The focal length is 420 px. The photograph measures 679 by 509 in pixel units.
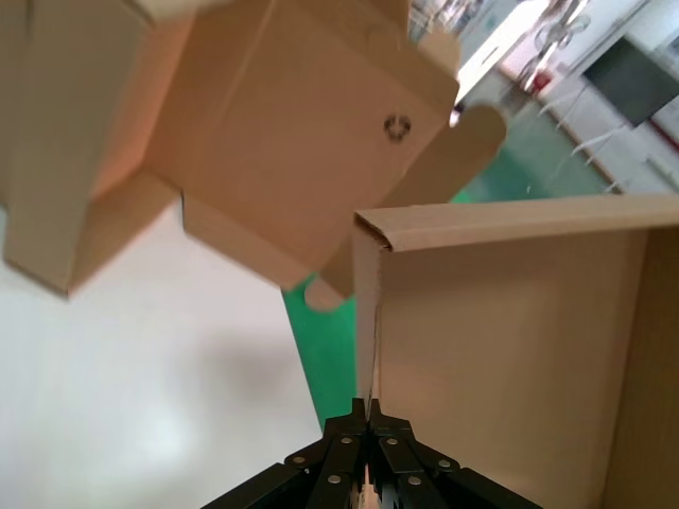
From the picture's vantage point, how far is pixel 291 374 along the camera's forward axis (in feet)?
1.304

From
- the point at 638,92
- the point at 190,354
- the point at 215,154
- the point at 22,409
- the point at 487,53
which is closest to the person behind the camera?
the point at 22,409

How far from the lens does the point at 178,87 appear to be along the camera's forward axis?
1.235ft

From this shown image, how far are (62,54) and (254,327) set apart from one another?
266 millimetres

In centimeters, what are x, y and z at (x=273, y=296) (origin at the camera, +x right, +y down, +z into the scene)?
(-7.3, 4.2, 44.2)

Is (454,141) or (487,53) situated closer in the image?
(454,141)

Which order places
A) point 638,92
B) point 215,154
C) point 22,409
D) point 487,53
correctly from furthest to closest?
point 638,92, point 487,53, point 215,154, point 22,409

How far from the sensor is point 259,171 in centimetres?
42.0

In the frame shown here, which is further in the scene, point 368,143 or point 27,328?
point 368,143

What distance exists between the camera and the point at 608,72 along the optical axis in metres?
5.281

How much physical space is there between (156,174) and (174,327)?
0.580 feet

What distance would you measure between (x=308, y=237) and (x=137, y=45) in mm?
285

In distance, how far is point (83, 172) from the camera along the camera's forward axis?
0.247m

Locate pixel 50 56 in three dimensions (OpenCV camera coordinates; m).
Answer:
(-0.146, -0.100, 0.206)

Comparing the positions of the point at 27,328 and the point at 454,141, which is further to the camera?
the point at 454,141

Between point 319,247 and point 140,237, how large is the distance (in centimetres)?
18.4

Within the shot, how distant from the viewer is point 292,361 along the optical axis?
0.407 metres

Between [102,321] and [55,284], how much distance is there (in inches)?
1.68

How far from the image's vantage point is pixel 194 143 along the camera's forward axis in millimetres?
409

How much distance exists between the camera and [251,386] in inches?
14.36

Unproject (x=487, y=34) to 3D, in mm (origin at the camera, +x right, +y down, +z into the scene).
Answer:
(895, -1370, 2531)

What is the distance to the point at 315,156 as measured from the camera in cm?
40.1

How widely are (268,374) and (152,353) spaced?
10.4 cm
